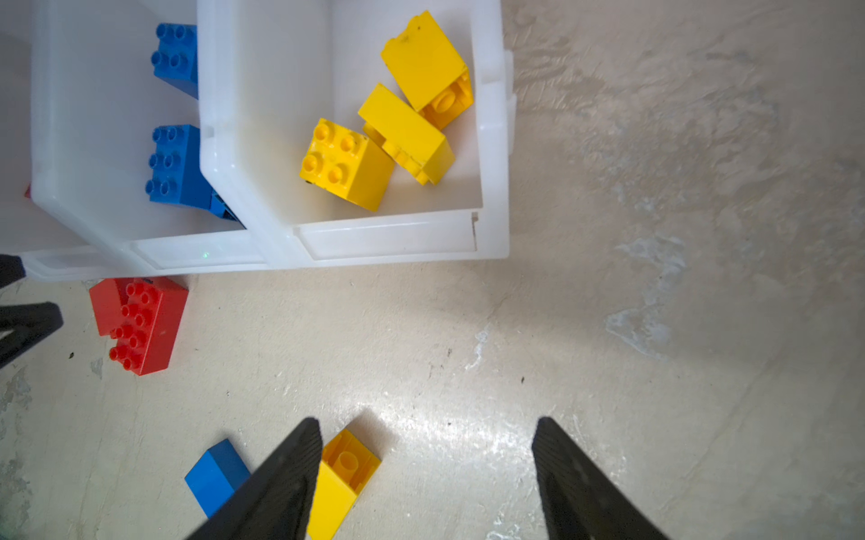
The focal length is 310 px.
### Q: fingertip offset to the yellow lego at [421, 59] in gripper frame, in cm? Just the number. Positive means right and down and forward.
(-0.1, -10.6, 12.0)

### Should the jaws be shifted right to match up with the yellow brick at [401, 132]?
no

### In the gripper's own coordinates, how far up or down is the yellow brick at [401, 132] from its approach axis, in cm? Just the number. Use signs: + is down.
-7.4

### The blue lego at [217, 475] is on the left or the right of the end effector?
left

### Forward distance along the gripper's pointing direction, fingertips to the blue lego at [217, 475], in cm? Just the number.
6.6

